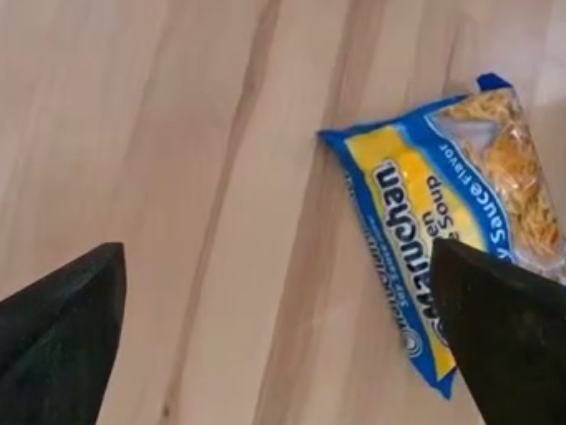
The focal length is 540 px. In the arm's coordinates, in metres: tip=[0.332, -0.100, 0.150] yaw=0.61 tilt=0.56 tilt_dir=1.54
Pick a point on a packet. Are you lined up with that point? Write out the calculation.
Packet: pixel (442, 165)
Where the gripper would land: (143, 239)
Gap right in the image ~ 0.147 m
Gap up in the image ~ 0.036 m
Image right, in the arm's axes = (cos(yaw), sin(yaw)) = (cos(0.61), sin(0.61)) = (0.820, 0.573)
Image up, in the arm's axes = (-sin(yaw), cos(yaw)) = (-0.573, 0.820)
Move = gap right * image right + gap up * image up = 0.147 * (0.820, 0.573) + 0.036 * (-0.573, 0.820) = (0.100, 0.114) m
Goal = tip + move = (0.332, -0.100) + (0.100, 0.114) = (0.432, 0.014) m
Length of the move = sqrt(0.100**2 + 0.114**2) = 0.152 m
Lined up (within 0.02 m)? 0.152 >= 0.02, so no
